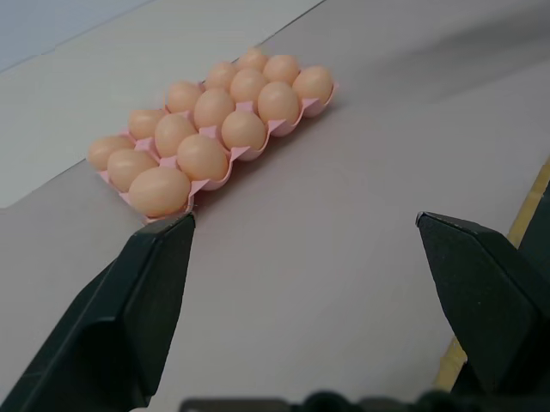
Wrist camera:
(1) Tell me how far it is between the spot at (421, 13) and the spot at (296, 142). In cm, please.
Solution: About 30.6 cm
(2) Is the camera more than 29 cm away from the spot at (449, 54)? Return a boolean.
Solution: True
(3) What is the direct line distance between the spot at (70, 227) and the spot at (283, 222)? In cm, please.
Solution: About 19.5 cm
